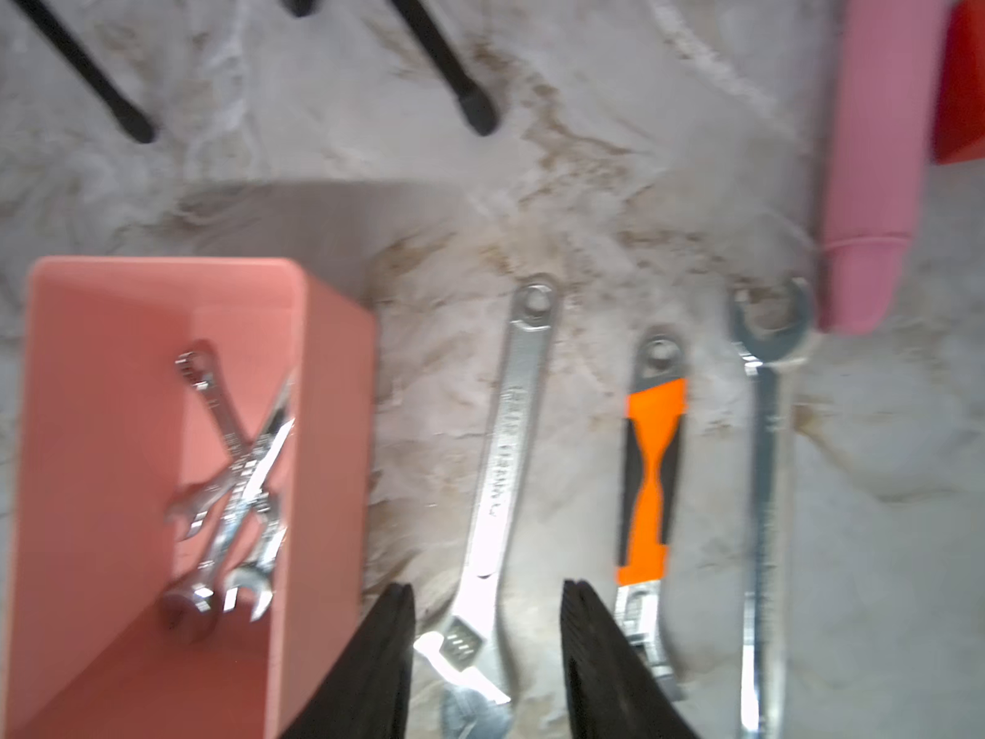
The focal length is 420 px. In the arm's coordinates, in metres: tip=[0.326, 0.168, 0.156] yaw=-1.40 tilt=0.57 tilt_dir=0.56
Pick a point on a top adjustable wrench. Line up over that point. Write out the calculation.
Top adjustable wrench: pixel (655, 404)
Where the gripper would land: (551, 481)
Error right in the image ≈ 0.054 m
Error up in the image ≈ 0.041 m
Image right, in the arm's axes = (cos(yaw), sin(yaw)) = (cos(-1.40), sin(-1.40)) = (0.170, -0.985)
Image up, in the arm's axes = (-sin(yaw), cos(yaw)) = (0.985, 0.170)
Move = error right * image right + error up * image up = 0.054 * (0.170, -0.985) + 0.041 * (0.985, 0.170) = (0.050, -0.046) m
Goal = tip + move = (0.326, 0.168) + (0.050, -0.046) = (0.376, 0.122) m
Distance to move = sqrt(0.050^2 + (-0.046)^2) = 0.068 m
Lined up before moving (within 0.02 m)? 0.068 >= 0.02, so no
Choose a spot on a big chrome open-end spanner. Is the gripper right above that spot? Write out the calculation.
Big chrome open-end spanner: pixel (463, 648)
Where the gripper would land: (551, 481)
Error right in the image ≈ -0.047 m
Error up in the image ≈ -0.085 m
Image right, in the arm's axes = (cos(yaw), sin(yaw)) = (cos(-1.40), sin(-1.40)) = (0.170, -0.985)
Image up, in the arm's axes = (-sin(yaw), cos(yaw)) = (0.985, 0.170)
Move = error right * image right + error up * image up = -0.047 * (0.170, -0.985) + (-0.085) * (0.985, 0.170) = (-0.092, 0.032) m
Goal = tip + move = (0.326, 0.168) + (-0.092, 0.032) = (0.234, 0.200) m
Distance to move = sqrt((-0.092)^2 + 0.032^2) = 0.097 m
Lined up (within 0.02 m)? 0.097 >= 0.02, so no
